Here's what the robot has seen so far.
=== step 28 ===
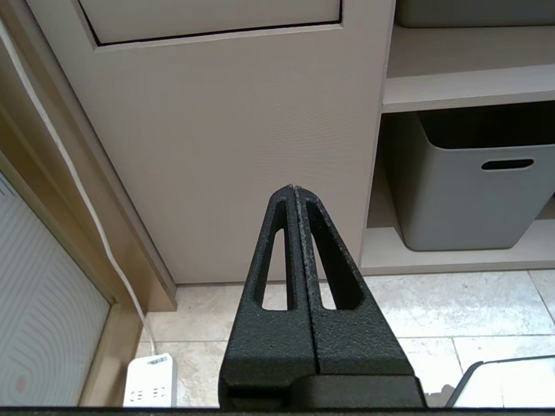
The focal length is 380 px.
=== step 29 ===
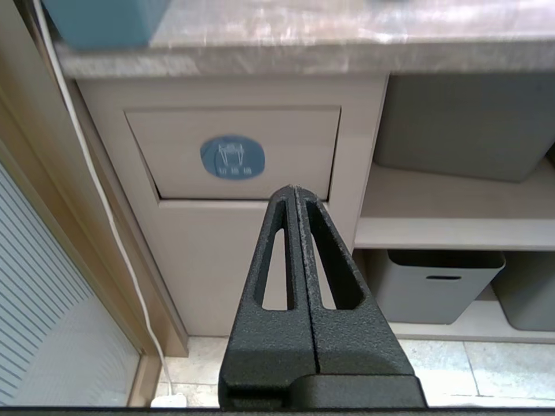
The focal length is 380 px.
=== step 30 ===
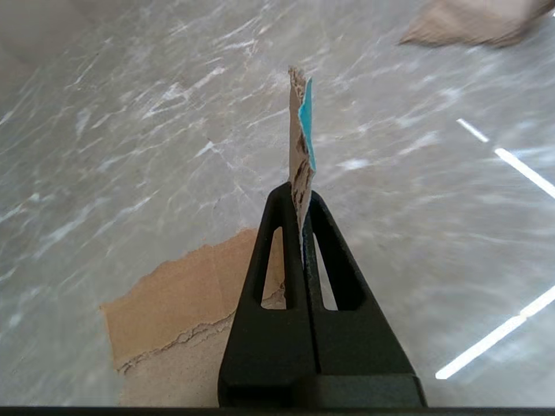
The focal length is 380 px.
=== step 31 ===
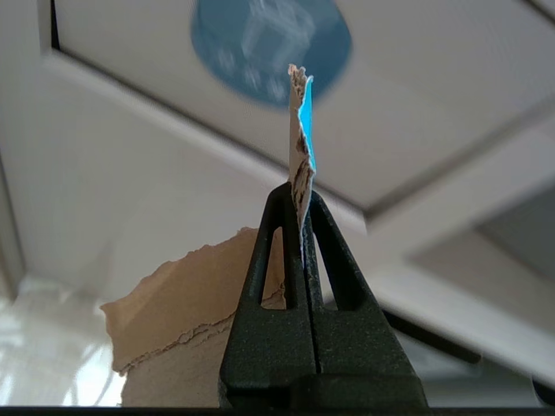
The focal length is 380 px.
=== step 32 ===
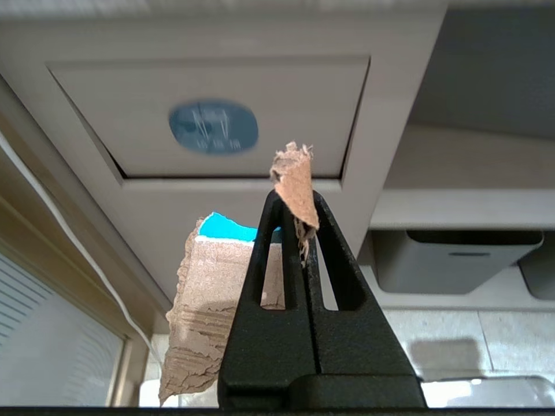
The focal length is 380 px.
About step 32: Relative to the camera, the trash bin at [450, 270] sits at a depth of 0.825 metres.
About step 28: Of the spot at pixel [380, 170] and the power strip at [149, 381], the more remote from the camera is the spot at pixel [380, 170].
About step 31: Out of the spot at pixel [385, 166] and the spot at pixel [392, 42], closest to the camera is the spot at pixel [392, 42].
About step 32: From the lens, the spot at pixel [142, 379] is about 0.908 metres away.
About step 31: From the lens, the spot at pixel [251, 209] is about 0.369 metres away.
